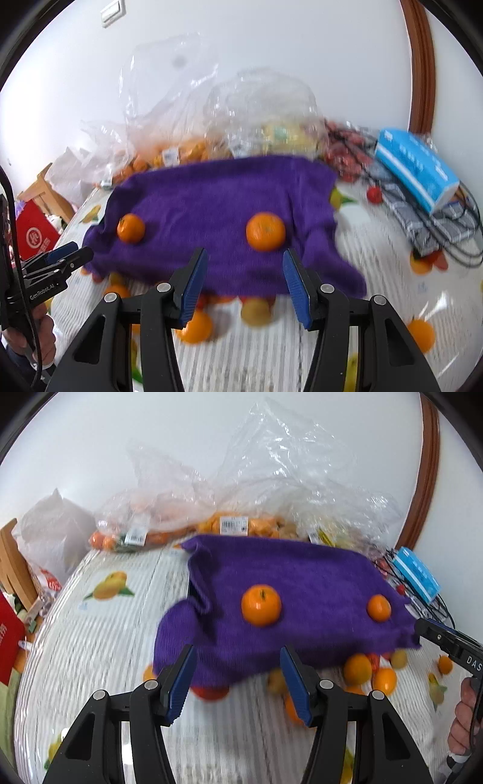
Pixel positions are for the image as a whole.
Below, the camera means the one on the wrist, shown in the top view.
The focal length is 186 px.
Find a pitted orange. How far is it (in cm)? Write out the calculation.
Location: (266, 231)
Opposite edges: (246, 232), (285, 232)
Size in the image = 285 - 246 = 39 px
True size ≈ 4.3 cm
Distance = focal length * true size / size in the image = 186 * 4.3 / 39 = 20.5 cm
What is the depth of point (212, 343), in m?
0.138
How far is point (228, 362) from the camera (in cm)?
12.1
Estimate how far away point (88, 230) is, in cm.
22.6
